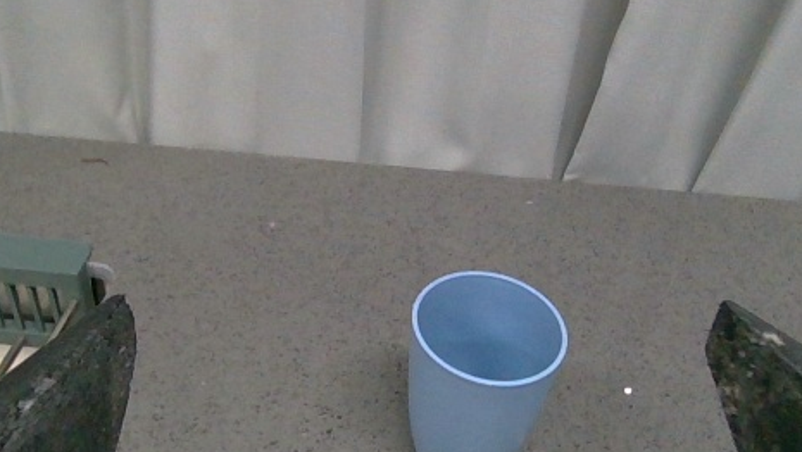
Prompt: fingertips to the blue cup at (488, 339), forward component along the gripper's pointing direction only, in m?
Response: Approximately 0.223 meters

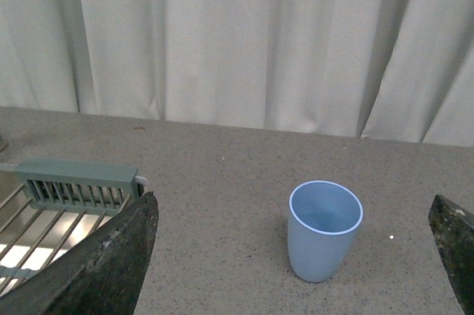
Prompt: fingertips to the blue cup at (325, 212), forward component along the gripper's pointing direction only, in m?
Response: Approximately 0.223 meters

